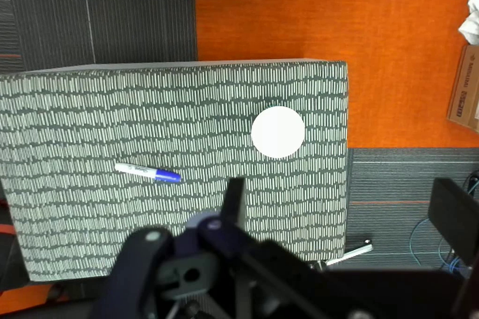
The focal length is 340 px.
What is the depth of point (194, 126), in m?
0.726
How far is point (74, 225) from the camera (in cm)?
76.2
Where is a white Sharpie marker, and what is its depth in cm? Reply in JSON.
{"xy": [158, 174], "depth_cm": 73.7}
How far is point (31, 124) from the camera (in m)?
0.686
